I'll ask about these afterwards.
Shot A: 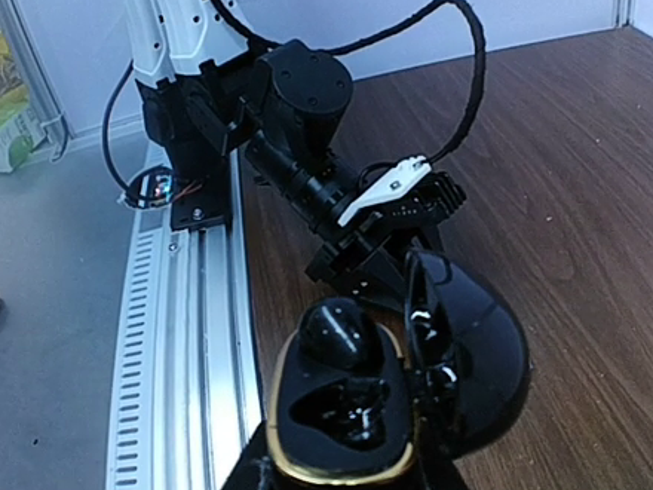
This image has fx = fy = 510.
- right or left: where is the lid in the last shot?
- Right.
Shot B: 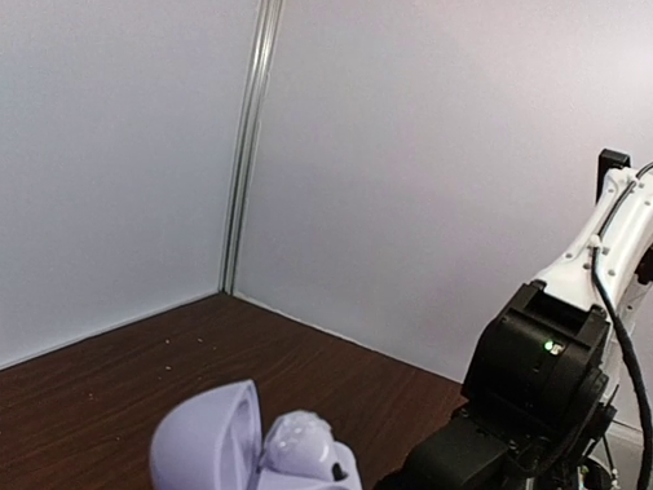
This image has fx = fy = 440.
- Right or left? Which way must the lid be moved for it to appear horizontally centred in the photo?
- Right.
